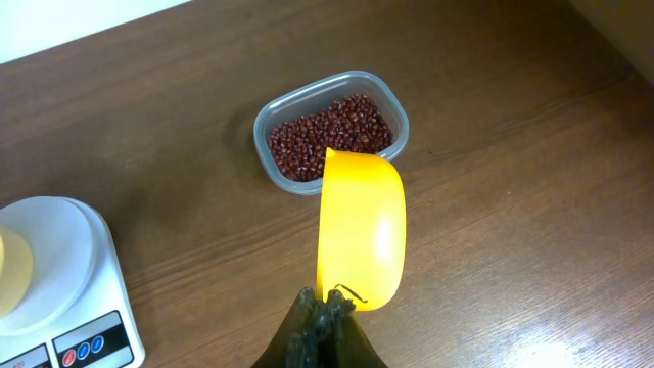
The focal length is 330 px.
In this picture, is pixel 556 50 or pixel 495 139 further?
pixel 556 50

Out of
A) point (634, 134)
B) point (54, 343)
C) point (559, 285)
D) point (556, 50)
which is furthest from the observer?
point (556, 50)

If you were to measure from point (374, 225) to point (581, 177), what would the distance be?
1.444 feet

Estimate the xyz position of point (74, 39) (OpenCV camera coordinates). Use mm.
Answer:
(-384, -222, 505)

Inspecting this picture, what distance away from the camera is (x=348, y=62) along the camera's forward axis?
0.481 m

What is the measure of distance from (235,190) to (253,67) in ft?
0.624

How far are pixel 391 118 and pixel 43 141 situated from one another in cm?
45.7

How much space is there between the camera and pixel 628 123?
43.8cm

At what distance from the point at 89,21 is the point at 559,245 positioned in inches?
27.84

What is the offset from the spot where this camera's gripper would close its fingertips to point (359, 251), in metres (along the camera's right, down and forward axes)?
(0.010, -0.015, 0.001)

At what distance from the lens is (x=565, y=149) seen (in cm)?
42.4

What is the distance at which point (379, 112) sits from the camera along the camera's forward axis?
394 millimetres

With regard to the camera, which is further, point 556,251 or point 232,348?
point 556,251

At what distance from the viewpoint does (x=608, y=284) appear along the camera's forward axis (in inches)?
14.32

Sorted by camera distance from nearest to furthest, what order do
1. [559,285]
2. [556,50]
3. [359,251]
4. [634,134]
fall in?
1. [359,251]
2. [559,285]
3. [634,134]
4. [556,50]

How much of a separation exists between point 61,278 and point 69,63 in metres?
0.333

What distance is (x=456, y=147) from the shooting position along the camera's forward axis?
0.428 m

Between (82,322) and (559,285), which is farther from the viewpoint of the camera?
(559,285)

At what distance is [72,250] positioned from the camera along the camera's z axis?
1.135 ft

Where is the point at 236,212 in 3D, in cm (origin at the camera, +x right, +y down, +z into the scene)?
(-10.5, 3.4, 40.0)

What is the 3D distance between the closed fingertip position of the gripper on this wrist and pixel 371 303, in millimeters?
15

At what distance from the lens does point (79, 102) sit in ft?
1.516

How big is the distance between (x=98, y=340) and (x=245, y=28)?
0.450m

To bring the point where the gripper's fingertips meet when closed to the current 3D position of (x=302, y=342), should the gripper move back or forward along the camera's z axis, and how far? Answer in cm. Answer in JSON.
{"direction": "back", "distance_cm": 3.1}

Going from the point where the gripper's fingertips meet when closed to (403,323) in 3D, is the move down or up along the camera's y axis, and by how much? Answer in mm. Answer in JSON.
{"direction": "down", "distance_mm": 114}

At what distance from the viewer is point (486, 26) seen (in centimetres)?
50.5

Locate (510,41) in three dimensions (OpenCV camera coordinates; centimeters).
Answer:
(27.9, -21.3, 49.3)
